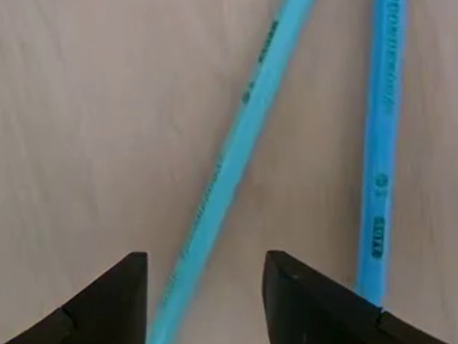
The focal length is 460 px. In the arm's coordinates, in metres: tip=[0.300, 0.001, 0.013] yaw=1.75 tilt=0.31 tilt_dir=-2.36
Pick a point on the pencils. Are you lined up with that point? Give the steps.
Pencils: pixel (227, 181)
Where the gripper would land: (216, 253)
Error right in the picture ≈ 0.003 m
Error up in the picture ≈ 0.021 m
Picture right, in the arm's axes = (cos(yaw), sin(yaw)) = (cos(1.75), sin(1.75)) = (-0.178, 0.984)
Picture up, in the arm's axes = (-sin(yaw), cos(yaw)) = (-0.984, -0.178)
Move = error right × picture right + error up × picture up = 0.003 × (-0.178, 0.984) + 0.021 × (-0.984, -0.178) = (-0.021, -0.001) m
Goal = tip + move = (0.300, 0.001) + (-0.021, -0.001) = (0.279, 0.000) m
Distance to move = √((-0.021)² + (-0.001)²) = 0.021 m
Lined up (within 0.02 m)? 0.021 ≥ 0.02, so no
